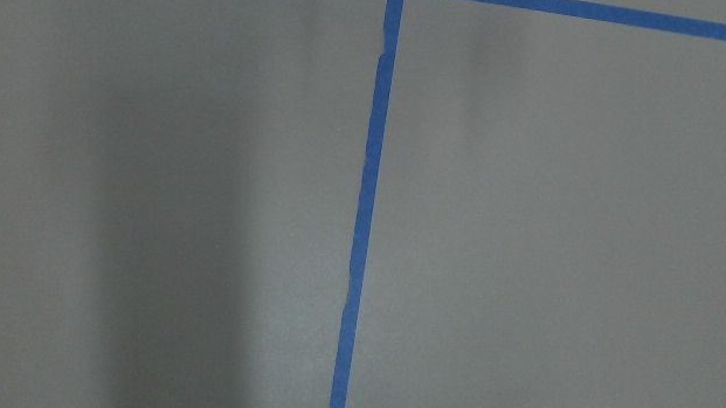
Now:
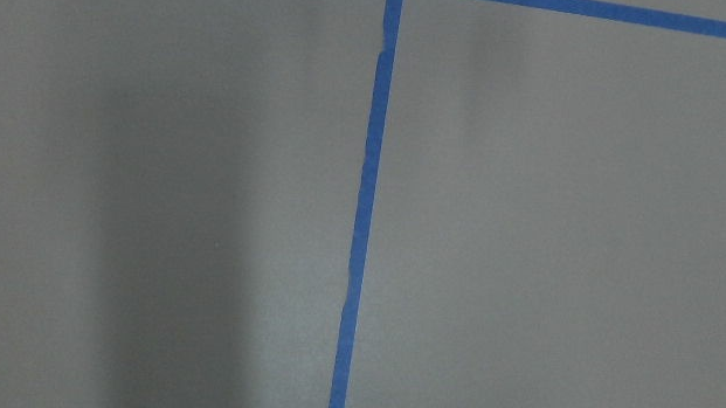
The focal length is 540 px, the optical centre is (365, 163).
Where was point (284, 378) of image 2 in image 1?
[285, 379]
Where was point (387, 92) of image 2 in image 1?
[387, 95]
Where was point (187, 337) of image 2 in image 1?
[188, 338]
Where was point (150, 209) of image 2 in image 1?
[150, 212]
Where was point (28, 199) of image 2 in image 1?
[29, 201]
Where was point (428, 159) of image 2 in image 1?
[428, 161]
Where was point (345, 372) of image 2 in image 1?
[345, 373]
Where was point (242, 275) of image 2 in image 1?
[243, 277]
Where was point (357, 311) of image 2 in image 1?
[357, 313]
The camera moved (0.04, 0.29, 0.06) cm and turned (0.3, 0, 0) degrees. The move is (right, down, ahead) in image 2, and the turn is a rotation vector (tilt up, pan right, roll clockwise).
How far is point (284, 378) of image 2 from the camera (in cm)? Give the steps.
In image 1: (285, 379)
Lens distortion: small
Corrected for the turn = (285, 379) rotated by (-0.3, 0, 0) degrees = (285, 382)
Disparity in y = 382 - 378 = 4 px, too small to triangulate
Depth ≈ 34.2 cm
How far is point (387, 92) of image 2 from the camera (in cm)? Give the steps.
In image 1: (387, 95)
Lens distortion: small
Corrected for the turn = (387, 95) rotated by (-0.3, 0, 0) degrees = (387, 98)
Disparity in y = 98 - 92 = 6 px, too small to triangulate
Depth ≈ 33.1 cm
